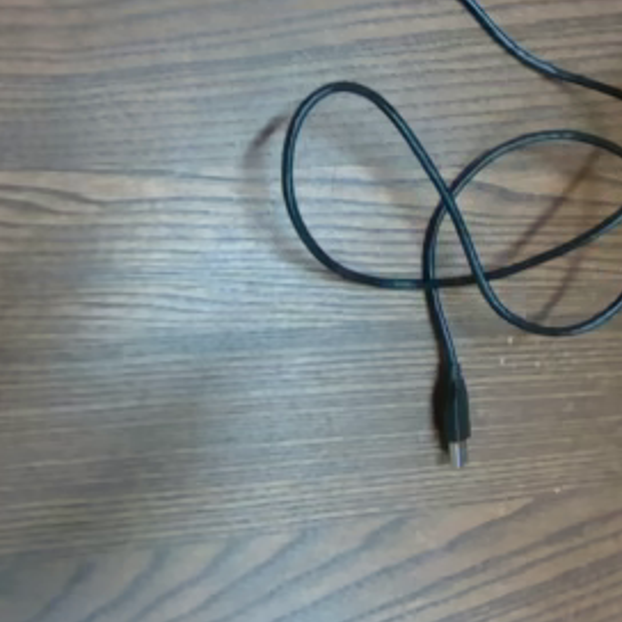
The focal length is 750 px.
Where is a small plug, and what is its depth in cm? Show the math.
Pixel: (451, 399)
Edge pixels: (448, 362), (456, 467)
Span in pixels = sqrt((456 - 448)**2 + (467 - 362)**2) = 105 px
True span ~ 5.1 cm
Distance from the camera = focal length * true span / span in pixels = 750 * 5.1 / 105 = 36.4 cm
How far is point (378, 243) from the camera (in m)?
0.351
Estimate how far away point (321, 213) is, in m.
0.343
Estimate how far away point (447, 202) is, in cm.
35.2
